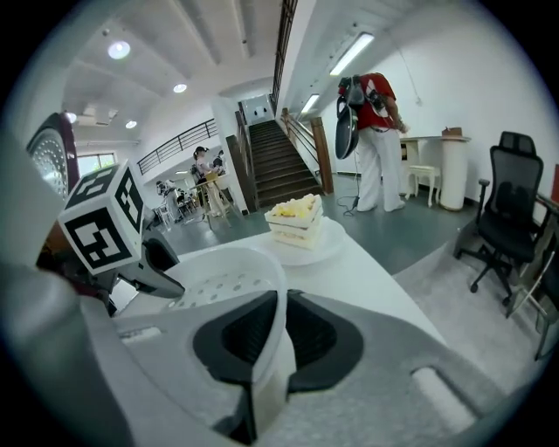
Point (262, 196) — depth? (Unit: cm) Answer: The camera is 238.7 cm from point (262, 196).
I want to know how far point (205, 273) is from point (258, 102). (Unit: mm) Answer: Best guess: 6872 mm.
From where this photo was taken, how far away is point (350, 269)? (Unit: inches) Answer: That's 6.3 in.
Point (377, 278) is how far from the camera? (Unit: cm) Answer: Close to 13.2 cm.
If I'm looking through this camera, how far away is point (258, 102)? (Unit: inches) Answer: Point (258, 102) sits about 174.0 in away.
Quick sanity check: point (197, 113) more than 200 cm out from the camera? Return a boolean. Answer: True
